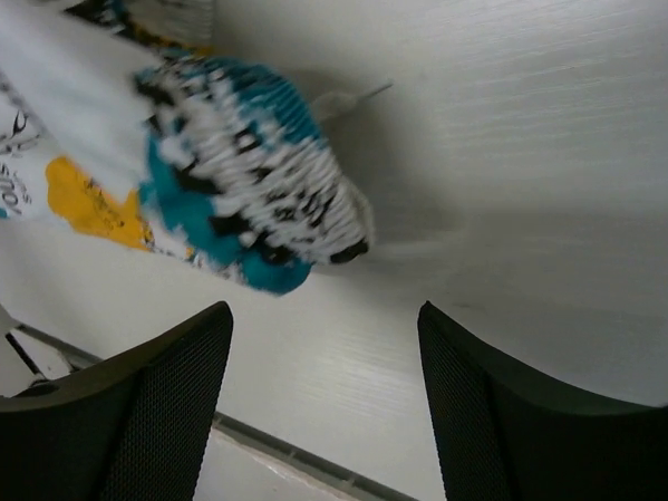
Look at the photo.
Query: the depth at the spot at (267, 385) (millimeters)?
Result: The spot at (267, 385) sits about 290 mm away.
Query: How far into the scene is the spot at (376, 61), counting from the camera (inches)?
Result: About 5 in from the camera.
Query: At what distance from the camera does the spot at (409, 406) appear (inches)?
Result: About 8 in.
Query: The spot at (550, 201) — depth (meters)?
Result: Approximately 0.12 m.
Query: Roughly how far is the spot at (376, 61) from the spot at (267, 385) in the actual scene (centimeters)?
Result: Just about 22 cm.
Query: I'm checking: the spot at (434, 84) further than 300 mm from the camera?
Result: No
